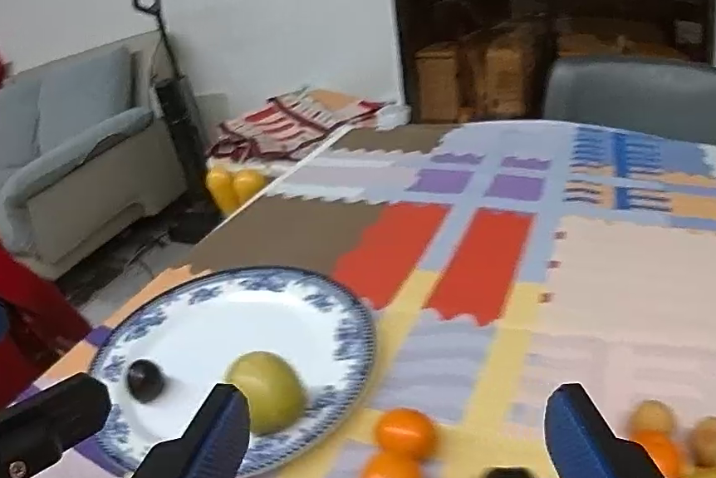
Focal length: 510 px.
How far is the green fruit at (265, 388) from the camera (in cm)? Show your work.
Physical size ≈ 4.7 cm
Endpoints: (248, 353), (286, 427)
Size in the image = √((286 - 248)² + (427 - 353)²) = 83 px
Distance = focal length · physical size / size in the image = 510 · 4.7 / 83 = 28.9 cm
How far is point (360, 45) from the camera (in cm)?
169.3
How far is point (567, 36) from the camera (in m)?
1.214
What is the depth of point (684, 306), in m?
0.353
